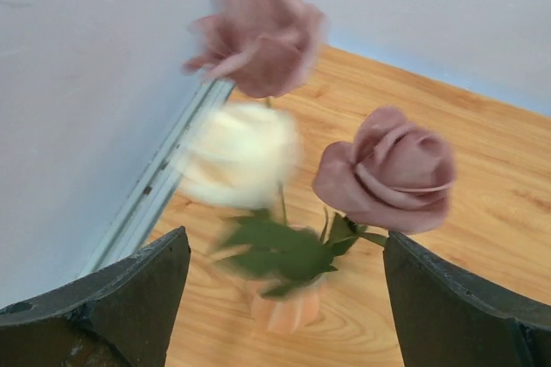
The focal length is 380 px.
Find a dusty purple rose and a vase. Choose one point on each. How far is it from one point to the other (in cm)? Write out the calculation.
Dusty purple rose: pixel (385, 177), depth ≈ 15.0 cm
Vase: pixel (287, 313), depth ≈ 25.3 cm
Offset across the image ≈ 9.5 cm
Depth offset = 25.3 - 15.0 = 10.3 cm
Total distance = √(offset across the image² + depth offset²) = √(9.5² + 10.3²) = 14.0 cm
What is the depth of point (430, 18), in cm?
43.0
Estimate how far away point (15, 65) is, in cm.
22.6
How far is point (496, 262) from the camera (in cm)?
36.9
